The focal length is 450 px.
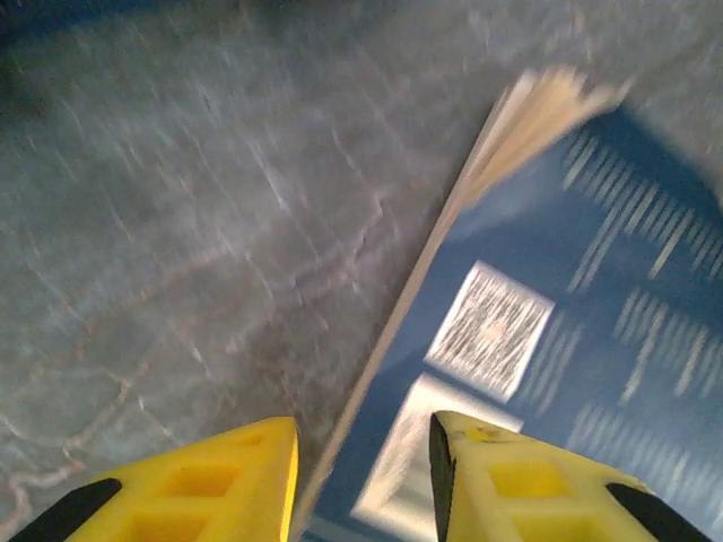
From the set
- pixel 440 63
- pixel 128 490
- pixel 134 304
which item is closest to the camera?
pixel 128 490

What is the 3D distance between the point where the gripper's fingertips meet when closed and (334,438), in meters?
0.02

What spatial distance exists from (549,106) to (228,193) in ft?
0.32

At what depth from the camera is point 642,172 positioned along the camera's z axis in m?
0.14

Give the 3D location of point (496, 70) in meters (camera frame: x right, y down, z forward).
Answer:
(0.041, -0.059, 0.130)

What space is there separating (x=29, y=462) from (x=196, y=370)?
0.131 feet

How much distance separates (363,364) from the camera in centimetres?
11.4

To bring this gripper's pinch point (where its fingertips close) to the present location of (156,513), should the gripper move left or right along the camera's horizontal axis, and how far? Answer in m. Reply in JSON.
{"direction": "left", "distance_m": 0.028}

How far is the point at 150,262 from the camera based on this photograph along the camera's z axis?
107 mm

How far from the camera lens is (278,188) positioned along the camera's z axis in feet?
0.38

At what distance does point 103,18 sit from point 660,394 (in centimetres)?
18.4

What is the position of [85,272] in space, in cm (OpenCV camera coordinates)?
(-6.4, 0.0, 10.4)

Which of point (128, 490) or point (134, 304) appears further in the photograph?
point (134, 304)

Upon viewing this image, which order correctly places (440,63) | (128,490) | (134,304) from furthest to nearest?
(440,63)
(134,304)
(128,490)

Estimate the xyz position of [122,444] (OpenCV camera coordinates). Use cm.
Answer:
(-5.4, 4.0, 10.2)

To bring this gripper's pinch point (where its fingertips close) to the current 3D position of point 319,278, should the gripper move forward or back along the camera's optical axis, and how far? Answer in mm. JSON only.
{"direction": "forward", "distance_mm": 21}

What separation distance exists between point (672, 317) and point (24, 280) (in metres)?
0.18

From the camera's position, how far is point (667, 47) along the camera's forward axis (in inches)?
5.63

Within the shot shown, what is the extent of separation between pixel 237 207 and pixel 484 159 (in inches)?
2.74

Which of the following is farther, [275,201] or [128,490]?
[275,201]

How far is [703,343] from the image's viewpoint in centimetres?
13.4

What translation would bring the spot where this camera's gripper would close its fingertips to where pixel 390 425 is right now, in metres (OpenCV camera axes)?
(0.008, 0.005, 0.020)

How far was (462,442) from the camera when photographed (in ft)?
0.25

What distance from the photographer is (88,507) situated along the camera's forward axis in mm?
59

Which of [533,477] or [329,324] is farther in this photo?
[329,324]

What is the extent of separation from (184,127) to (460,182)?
7.4cm

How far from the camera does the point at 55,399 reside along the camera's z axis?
10.0 centimetres
